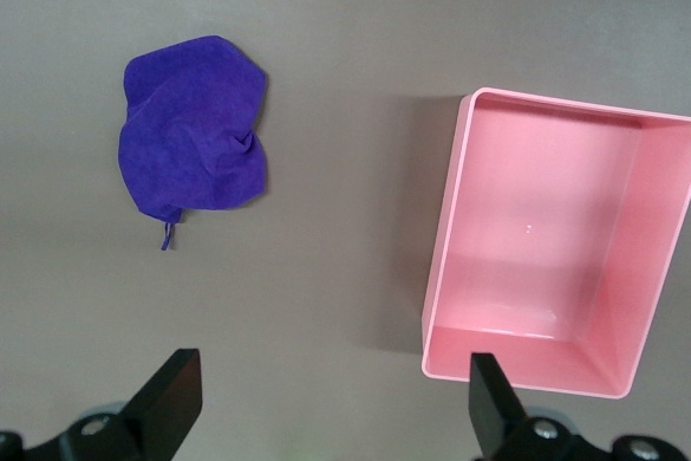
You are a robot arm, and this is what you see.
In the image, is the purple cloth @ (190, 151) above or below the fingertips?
above
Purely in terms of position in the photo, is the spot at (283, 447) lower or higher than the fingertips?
lower
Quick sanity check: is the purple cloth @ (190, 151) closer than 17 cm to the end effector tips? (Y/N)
N
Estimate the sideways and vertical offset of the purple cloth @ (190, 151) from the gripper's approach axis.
left 19.0 cm / up 6.7 cm
